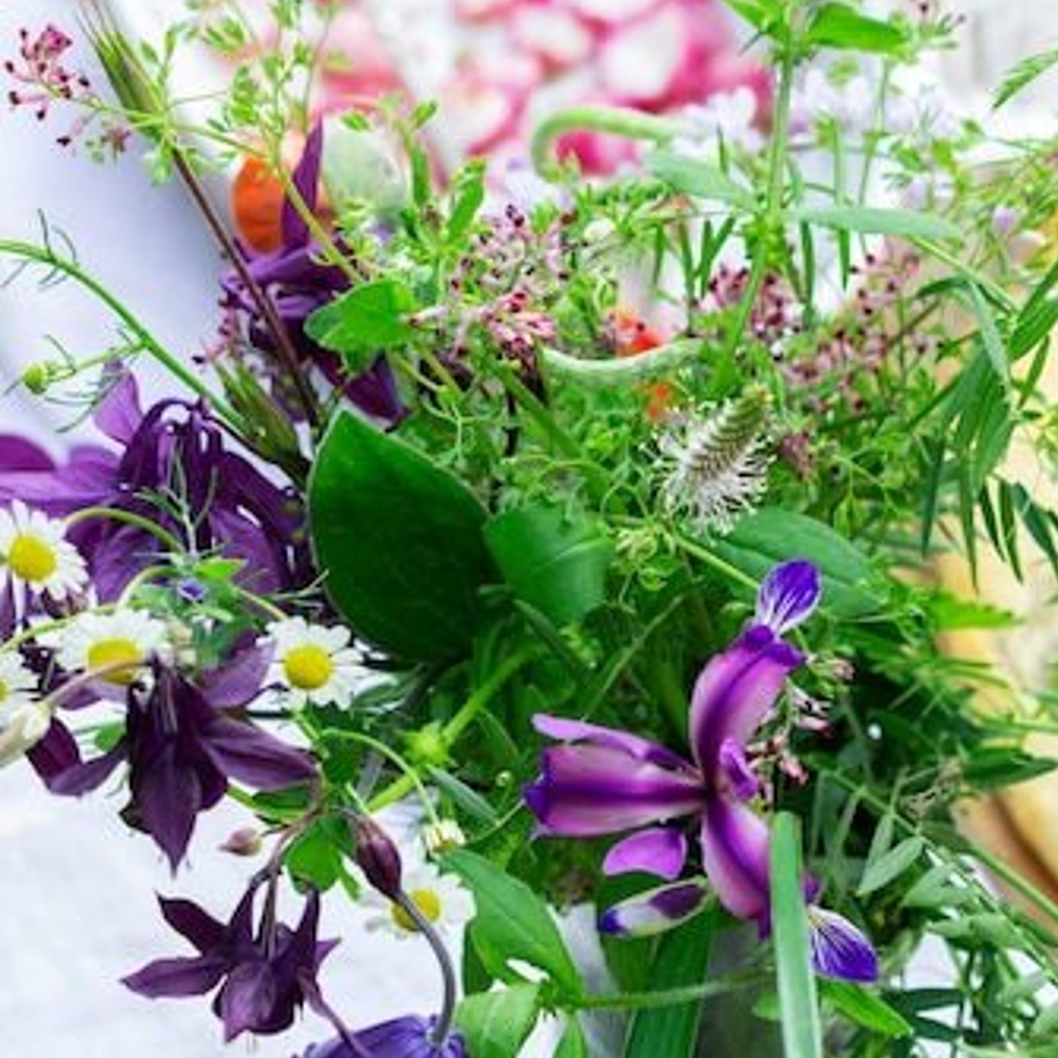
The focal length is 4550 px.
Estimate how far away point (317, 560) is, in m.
0.915
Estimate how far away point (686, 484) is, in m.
0.870
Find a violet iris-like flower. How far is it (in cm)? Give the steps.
Location: (696, 791)
Edge pixels: (683, 917), (778, 566)
Span in the image = √((778 − 683)² + (917 − 566)²) = 364 px
Real span ≈ 6.9 cm
Distance = focal length × real span ÷ span in the image = 4550 × 6.9 ÷ 364 = 86.2 cm
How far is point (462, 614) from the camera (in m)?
0.936
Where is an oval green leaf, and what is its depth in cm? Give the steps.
Location: (396, 544)
Edge pixels: (342, 412), (450, 664)
Span in the image = √((450 − 342)² + (664 − 412)²) = 274 px
Real span ≈ 5.5 cm
Distance = focal length × real span ÷ span in the image = 4550 × 5.5 ÷ 274 = 91.3 cm
